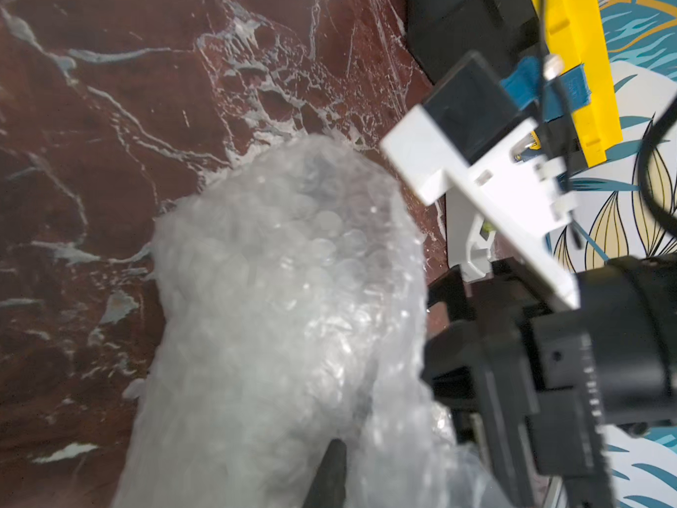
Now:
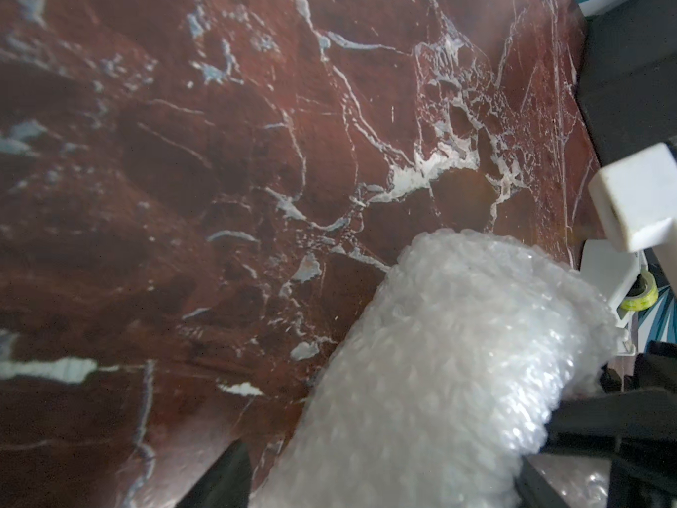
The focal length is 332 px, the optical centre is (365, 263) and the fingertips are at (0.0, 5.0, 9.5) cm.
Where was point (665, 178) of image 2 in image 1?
[427, 134]
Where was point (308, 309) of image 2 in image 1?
[132, 346]
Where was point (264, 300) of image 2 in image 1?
[69, 356]
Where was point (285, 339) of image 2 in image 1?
[110, 385]
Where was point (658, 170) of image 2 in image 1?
[420, 129]
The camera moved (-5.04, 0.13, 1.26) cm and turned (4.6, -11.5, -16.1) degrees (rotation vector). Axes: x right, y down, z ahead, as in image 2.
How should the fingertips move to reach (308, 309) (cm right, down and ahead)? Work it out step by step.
Same point in image 1: (132, 346)
Lens distortion: small
Without the rotation = (132, 346) rotated by (-4.6, 11.5, 16.1) degrees = (202, 310)
Parallax in x = 202 - 308 = -106 px
Pixels from centre = 202 - 365 = -163 px
Depth = (focal length * move right - pixels from centre * move ahead) / parallax = (332 * (-5.04) - (-163) * 1.26) / (-106) = (-1673.28 - (-205.38)) / (-106) = -1467.9 / (-106) = 13.8 cm
Right of the camera = (x - centre x) * depth / focal length = (308 - 365) * 13.8 / 332 = -2.4 cm
Down from the camera = (y - centre y) * depth / focal length = (309 - 263) * 13.8 / 332 = 1.9 cm
Offset = (right, down, depth) - fingertips = (-2.4, 1.9, 13.8) - (0.0, 5.0, 9.5) = (-2.4, -3.1, 4.3) cm
Would closing now pinch that exact spot? no
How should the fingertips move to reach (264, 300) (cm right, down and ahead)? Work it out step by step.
Same point in image 1: (69, 356)
Lens distortion: small
Without the rotation = (69, 356) rotated by (-4.6, 11.5, 16.1) degrees = (153, 303)
Parallax in x = 153 - 264 = -111 px
Pixels from centre = 153 - 365 = -212 px
Depth = (focal length * move right - pixels from centre * move ahead) / parallax = (332 * (-5.04) - (-212) * 1.26) / (-111) = (-1673.28 - (-267.12)) / (-111) = -1406.16 / (-111) = 12.7 cm
Right of the camera = (x - centre x) * depth / focal length = (264 - 365) * 12.7 / 332 = -3.9 cm
Down from the camera = (y - centre y) * depth / focal length = (300 - 263) * 12.7 / 332 = 1.4 cm
Offset = (right, down, depth) - fingertips = (-3.9, 1.4, 12.7) - (0.0, 5.0, 9.5) = (-3.9, -3.6, 3.2) cm
Would closing now pinch that exact spot? no
